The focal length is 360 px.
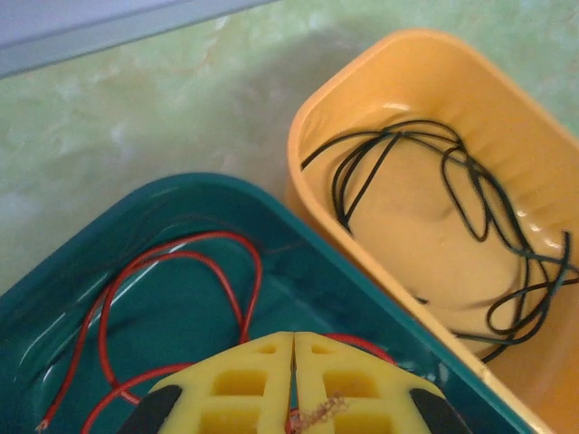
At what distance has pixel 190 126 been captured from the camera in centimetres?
24.1

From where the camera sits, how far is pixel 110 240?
156mm

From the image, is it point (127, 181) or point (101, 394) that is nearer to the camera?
point (101, 394)

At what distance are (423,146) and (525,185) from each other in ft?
0.26

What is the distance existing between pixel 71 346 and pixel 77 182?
0.10 metres

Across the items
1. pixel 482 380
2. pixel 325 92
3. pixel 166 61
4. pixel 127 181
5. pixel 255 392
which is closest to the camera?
pixel 255 392

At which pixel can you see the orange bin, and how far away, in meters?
(507, 117), 0.236 meters

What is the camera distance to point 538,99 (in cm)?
32.3

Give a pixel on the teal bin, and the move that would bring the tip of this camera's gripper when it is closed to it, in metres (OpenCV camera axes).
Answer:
(227, 185), offset (-0.029, -0.044, 0.068)

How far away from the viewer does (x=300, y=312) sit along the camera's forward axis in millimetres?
212

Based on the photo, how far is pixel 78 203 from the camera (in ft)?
0.69

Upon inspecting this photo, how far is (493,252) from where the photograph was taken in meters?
0.26

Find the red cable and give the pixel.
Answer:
[256,277]

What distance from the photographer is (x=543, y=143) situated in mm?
232

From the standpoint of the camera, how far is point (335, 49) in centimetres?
28.9

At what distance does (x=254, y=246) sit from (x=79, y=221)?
10.4 cm

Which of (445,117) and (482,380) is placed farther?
(445,117)

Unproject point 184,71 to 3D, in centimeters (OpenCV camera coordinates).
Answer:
(-7.5, -10.3, 25.2)

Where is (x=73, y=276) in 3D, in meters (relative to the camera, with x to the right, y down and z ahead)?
(-0.093, 0.026, 0.152)

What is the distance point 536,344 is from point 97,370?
0.27m
